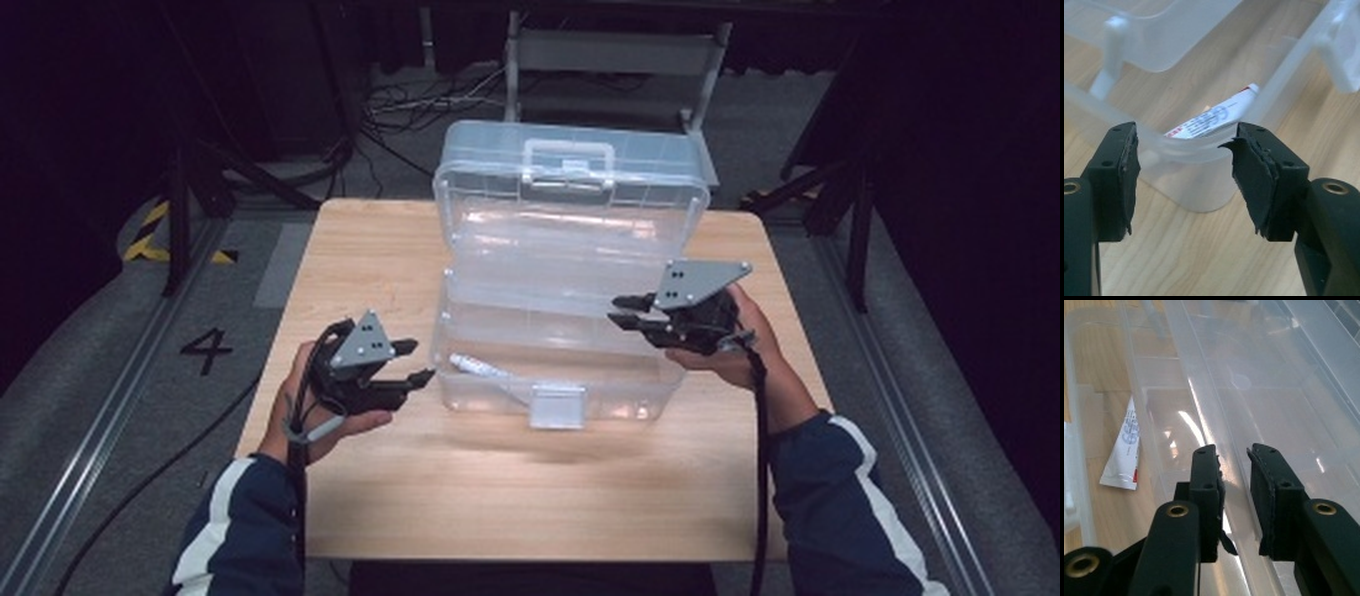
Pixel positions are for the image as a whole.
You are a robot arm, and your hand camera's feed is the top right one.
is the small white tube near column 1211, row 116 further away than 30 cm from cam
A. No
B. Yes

A

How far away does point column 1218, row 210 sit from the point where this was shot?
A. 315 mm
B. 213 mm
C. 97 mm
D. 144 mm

B

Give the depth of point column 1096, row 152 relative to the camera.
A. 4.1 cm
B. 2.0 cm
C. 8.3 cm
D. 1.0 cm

C

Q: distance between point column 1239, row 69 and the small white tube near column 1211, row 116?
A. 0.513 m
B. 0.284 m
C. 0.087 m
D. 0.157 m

C

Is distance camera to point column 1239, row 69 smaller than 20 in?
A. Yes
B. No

A

